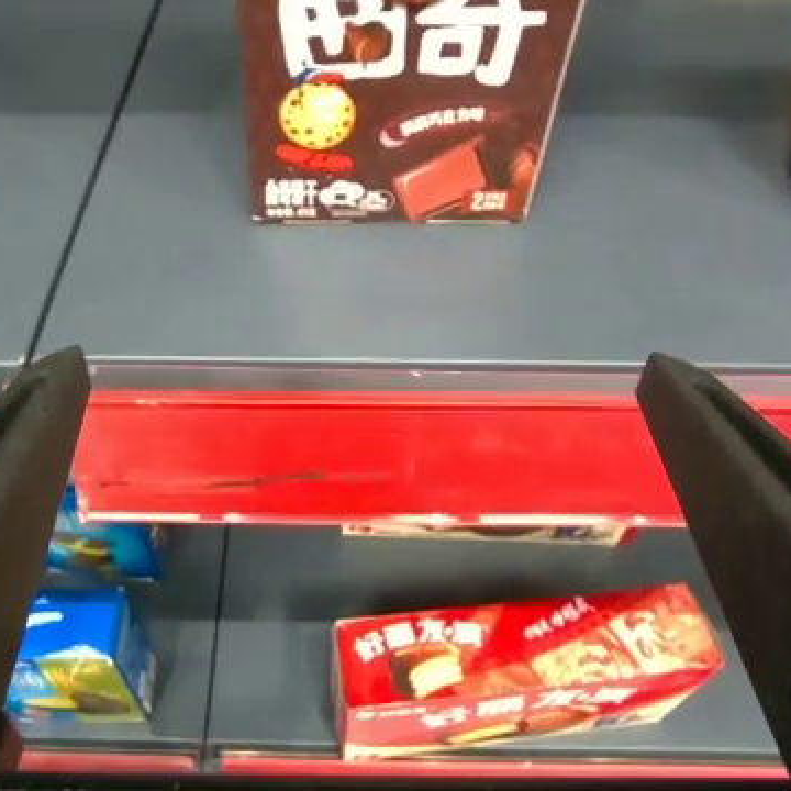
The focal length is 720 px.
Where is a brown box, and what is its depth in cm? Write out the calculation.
Pixel: (400, 86)
Endpoints: (247, 112), (552, 112)
Apparent size = 552 - 247 = 305 px
True size: about 8.9 cm
Distance = focal length * true size / apparent size = 720 * 8.9 / 305 = 21.0 cm
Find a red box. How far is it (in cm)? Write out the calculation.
Pixel: (460, 677)
Endpoints: (337, 691), (719, 650)
Apparent size = sqrt((719 - 337)^2 + (691 - 650)^2) = 384 px
True size: about 24.4 cm
Distance = focal length * true size / apparent size = 720 * 24.4 / 384 = 45.8 cm
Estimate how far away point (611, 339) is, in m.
0.207
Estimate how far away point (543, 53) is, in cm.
19.7
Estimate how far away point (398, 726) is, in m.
0.460
